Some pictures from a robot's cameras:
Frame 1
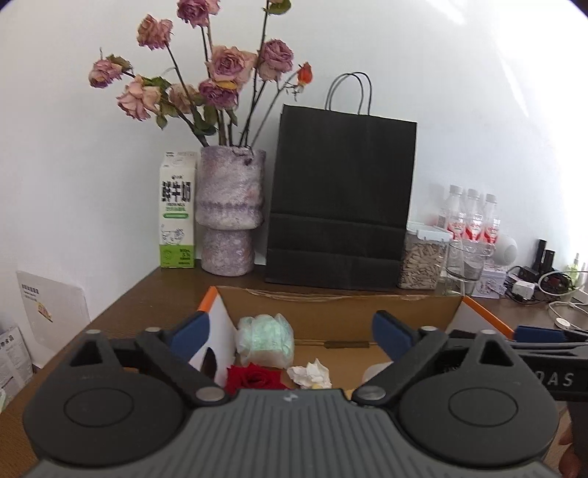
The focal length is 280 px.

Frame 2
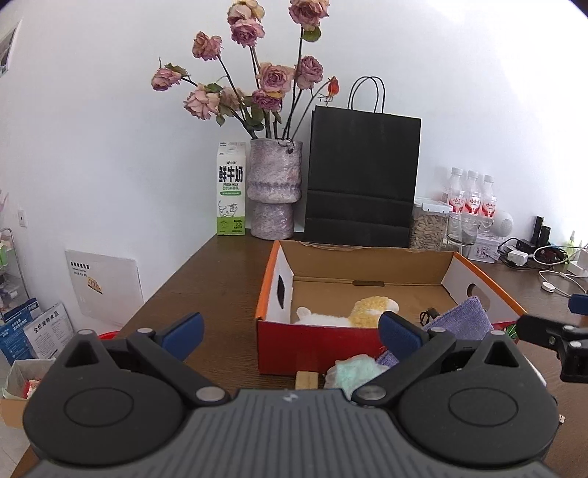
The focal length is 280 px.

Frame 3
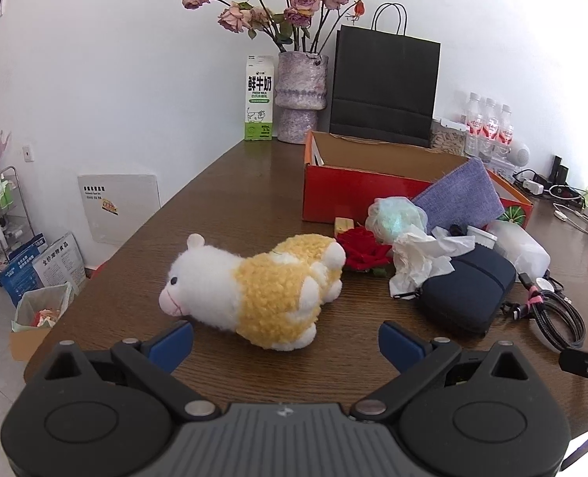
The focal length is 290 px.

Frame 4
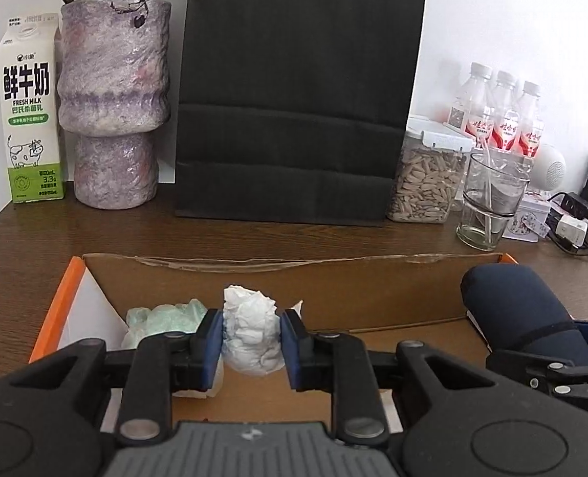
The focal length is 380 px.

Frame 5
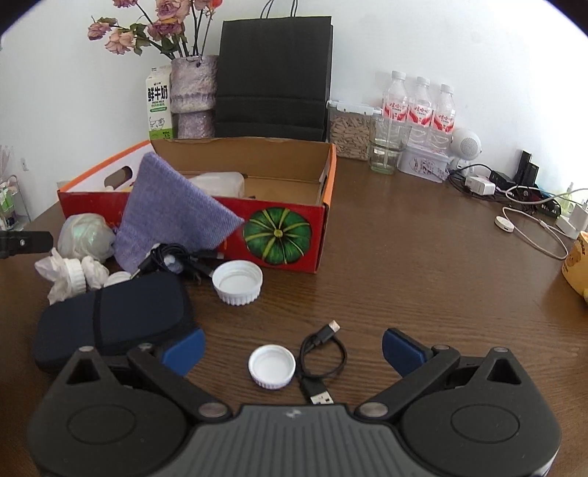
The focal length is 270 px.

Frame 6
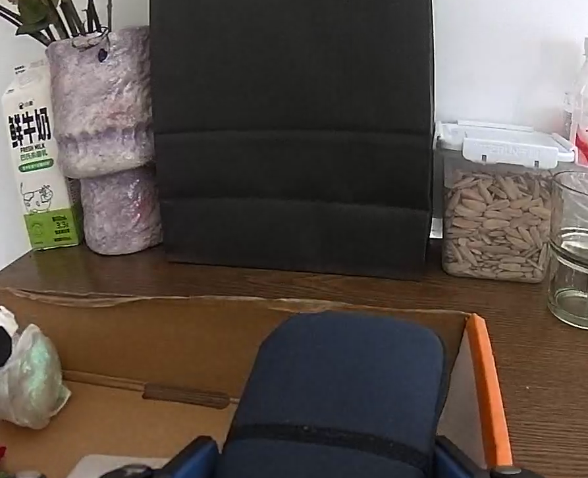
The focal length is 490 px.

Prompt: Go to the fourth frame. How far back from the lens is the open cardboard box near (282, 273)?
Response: The open cardboard box near (282, 273) sits about 9.7 inches away.

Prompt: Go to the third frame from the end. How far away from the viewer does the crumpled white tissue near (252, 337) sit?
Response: Depth: 5.4 inches.

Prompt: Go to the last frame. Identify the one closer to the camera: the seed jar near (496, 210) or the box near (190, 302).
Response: The box is nearer.

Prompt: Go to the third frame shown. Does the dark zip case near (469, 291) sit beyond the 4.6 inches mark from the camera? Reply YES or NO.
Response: YES

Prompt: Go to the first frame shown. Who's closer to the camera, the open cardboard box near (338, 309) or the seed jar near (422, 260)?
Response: That's the open cardboard box.

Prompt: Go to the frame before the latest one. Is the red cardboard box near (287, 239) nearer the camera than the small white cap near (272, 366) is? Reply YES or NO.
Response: NO

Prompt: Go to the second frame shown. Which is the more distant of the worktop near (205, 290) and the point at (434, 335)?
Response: The worktop near (205, 290) is further away.

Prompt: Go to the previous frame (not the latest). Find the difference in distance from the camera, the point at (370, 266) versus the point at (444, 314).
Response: Looks like 1.9 inches.

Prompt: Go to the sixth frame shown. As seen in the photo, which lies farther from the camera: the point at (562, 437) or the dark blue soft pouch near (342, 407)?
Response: The point at (562, 437), I'd say.

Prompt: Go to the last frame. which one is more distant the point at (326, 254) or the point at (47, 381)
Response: The point at (326, 254) sits farther back.

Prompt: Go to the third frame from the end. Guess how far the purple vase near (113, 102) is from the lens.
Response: 13.3 inches from the camera.

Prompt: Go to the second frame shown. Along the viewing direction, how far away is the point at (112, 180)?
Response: The point at (112, 180) sits about 30.0 inches away.

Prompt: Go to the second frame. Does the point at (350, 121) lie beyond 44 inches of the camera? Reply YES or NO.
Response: NO

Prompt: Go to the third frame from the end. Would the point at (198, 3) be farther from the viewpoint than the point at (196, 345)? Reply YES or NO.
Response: YES

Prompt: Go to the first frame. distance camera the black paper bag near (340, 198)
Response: It's roughly 18.7 inches from the lens.

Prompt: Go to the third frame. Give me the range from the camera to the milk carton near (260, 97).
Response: That's 26.8 inches.

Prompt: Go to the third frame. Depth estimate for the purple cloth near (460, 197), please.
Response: About 11.9 inches from the camera.

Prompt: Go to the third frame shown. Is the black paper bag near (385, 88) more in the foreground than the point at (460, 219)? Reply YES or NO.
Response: NO

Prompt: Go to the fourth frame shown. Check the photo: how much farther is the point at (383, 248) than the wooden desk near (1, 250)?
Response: Around 5.0 inches, I think.

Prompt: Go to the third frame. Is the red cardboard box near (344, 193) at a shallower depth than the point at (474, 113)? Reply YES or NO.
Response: YES

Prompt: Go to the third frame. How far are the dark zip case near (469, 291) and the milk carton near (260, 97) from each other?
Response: I'd say 26.0 inches.

